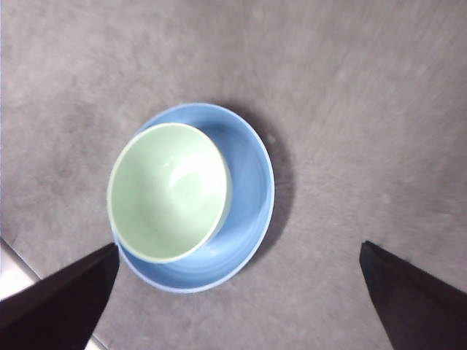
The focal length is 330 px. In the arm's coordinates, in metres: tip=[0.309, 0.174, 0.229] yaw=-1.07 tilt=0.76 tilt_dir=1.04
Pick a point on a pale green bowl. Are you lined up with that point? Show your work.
Pale green bowl: pixel (169, 191)
Where the gripper would land if it went straight down: (336, 259)
Gap right in the picture ≈ -0.175 m
Gap up in the picture ≈ 0.073 m
Picture right, in the arm's axes = (cos(yaw), sin(yaw)) = (cos(-1.07), sin(-1.07)) = (0.480, -0.877)
Picture up, in the arm's axes = (-sin(yaw), cos(yaw)) = (0.877, 0.480)
Move = gap right * picture right + gap up * picture up = -0.175 * (0.480, -0.877) + 0.073 * (0.877, 0.480) = (-0.020, 0.189) m
Target = tip + move = (0.309, 0.174) + (-0.020, 0.189) = (0.289, 0.363) m
Length of the move = sqrt((-0.020)^2 + 0.189^2) = 0.190 m
Lined up (within 0.02 m)? 0.190 >= 0.02, so no
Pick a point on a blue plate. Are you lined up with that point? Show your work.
Blue plate: pixel (220, 259)
Where the gripper would land if it went straight down: (336, 259)
Gap right in the picture ≈ -0.113 m
Gap up in the picture ≈ -0.001 m
Picture right, in the arm's axes = (cos(yaw), sin(yaw)) = (cos(-1.07), sin(-1.07)) = (0.480, -0.877)
Picture up, in the arm's axes = (-sin(yaw), cos(yaw)) = (0.877, 0.480)
Move = gap right * picture right + gap up * picture up = -0.113 * (0.480, -0.877) + (-0.001) * (0.877, 0.480) = (-0.055, 0.099) m
Target = tip + move = (0.309, 0.174) + (-0.055, 0.099) = (0.254, 0.273) m
Length of the move = sqrt((-0.055)^2 + 0.099^2) = 0.113 m
Lined up (within 0.02 m)? 0.113 >= 0.02, so no
